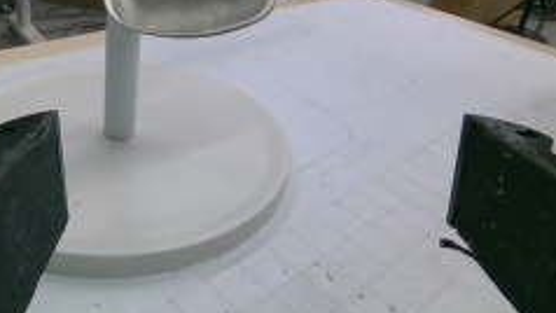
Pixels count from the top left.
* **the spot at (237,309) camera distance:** 22.6 cm
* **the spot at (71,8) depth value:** 214.5 cm
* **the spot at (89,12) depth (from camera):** 212.6 cm
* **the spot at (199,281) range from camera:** 23.5 cm
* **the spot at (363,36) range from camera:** 55.4 cm
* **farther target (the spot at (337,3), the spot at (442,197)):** the spot at (337,3)
